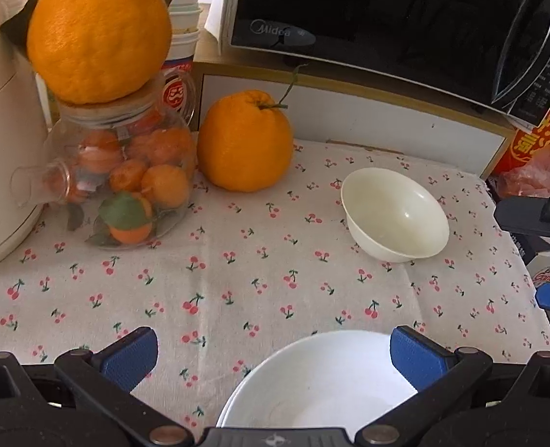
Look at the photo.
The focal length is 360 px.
Operator: the depth at the black microwave at [403, 8]? [cm] Reply in plain English.
Robot: 30.3 centimetres or so.
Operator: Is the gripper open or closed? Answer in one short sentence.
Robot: The gripper is open.
Operator: How do pixel [311, 114] and pixel [105, 79] compare, which is closer to the camera? Reply in plain English.
Robot: Should be pixel [105, 79].
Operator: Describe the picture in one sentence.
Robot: A gripper reaches over a table with a cherry-print cloth holding a white plate, a white bowl, a large orange and a glass pitcher of small orange fruits with another large orange on top, with a microwave behind.
Operator: The big orange at [100, 25] to the black microwave at [403, 8], how far? [cm] Reply in plain English.
Robot: approx 29.0 centimetres
Operator: In terms of distance to the camera, which is greater: the big orange at [100, 25] or the small white bowl at [396, 217]? Reply in plain English.
Robot: That's the small white bowl.
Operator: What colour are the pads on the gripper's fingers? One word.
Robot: Blue
